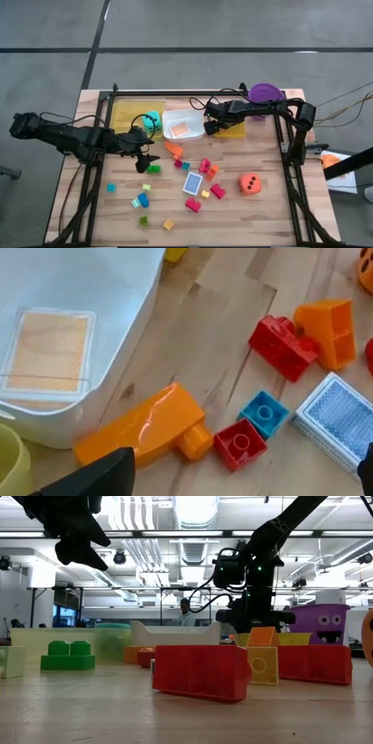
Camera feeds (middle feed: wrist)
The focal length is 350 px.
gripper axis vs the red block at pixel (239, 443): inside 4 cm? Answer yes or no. no
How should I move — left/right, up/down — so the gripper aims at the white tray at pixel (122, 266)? left by 10.0 cm and up by 6.0 cm
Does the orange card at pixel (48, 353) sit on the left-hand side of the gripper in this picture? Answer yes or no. yes
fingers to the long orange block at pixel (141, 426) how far 16.7 cm
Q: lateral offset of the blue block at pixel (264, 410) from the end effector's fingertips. right by 3.0 cm
